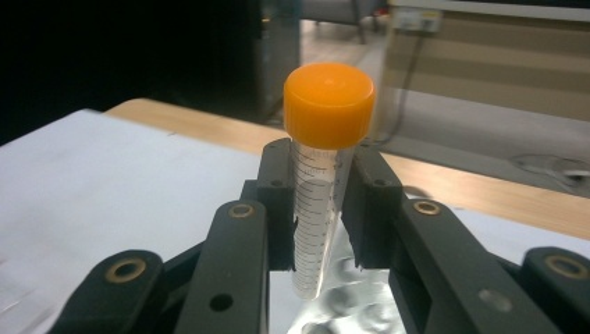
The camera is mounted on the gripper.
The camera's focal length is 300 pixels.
- greater camera distance (the orange-capped tube at 319,202, pixel 259,313): The orange-capped tube at 319,202.
- sensor-to-pixel 514,34 distance: 111.6 centimetres.
- pixel 48,92/pixel 102,99 closer to camera: Pixel 48,92.
- measured depth of pixel 93,54: 109.1 centimetres.
- lens-to-pixel 543,173 distance: 145.7 centimetres.
- distance between pixel 102,99 and the orange-capped tube at 319,202: 134.9 centimetres.
- measured depth of pixel 398,230: 7.8 centimetres.
- Distance (pixel 543,173, pixel 93,54): 201.9 centimetres.
